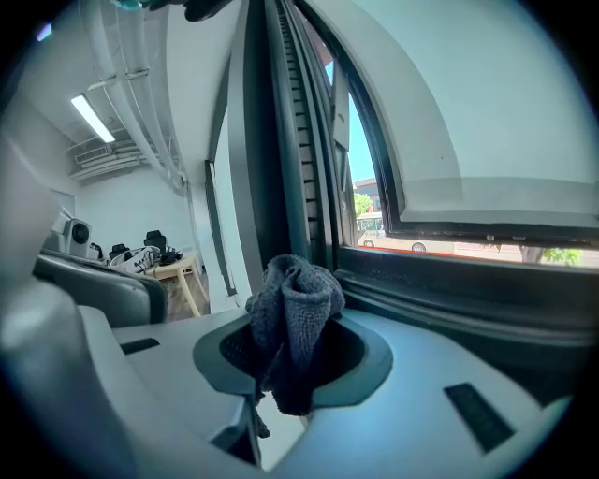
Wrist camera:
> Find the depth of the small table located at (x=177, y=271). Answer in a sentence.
The camera sees the small table located at (x=177, y=271) at a depth of 35.4 inches.
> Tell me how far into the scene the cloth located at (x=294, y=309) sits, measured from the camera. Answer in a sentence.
In this image, the depth of the cloth located at (x=294, y=309) is roughly 1.8 inches.
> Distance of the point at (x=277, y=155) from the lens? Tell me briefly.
The point at (x=277, y=155) is at a depth of 4.5 inches.
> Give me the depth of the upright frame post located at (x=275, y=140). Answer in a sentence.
The upright frame post located at (x=275, y=140) lies at roughly 4.4 inches from the camera.
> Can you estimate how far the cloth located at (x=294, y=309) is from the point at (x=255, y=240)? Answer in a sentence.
The segment joining the point at (x=255, y=240) and the cloth located at (x=294, y=309) has a length of 3.4 inches.
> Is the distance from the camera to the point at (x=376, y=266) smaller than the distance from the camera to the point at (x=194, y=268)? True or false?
True
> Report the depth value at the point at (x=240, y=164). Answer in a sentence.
In camera coordinates, the point at (x=240, y=164) has a depth of 5.0 inches.
